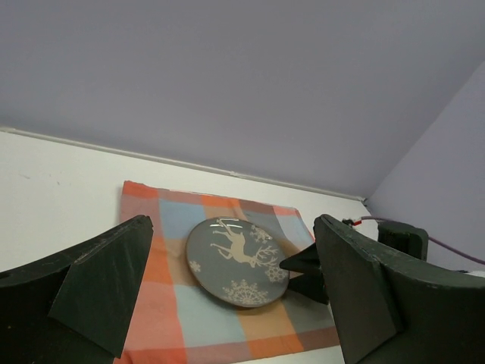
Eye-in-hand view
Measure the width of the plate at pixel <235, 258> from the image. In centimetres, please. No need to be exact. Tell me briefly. I'd put it at 21 cm.
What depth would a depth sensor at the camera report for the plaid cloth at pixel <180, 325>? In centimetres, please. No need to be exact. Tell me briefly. Somewhere near 44 cm.
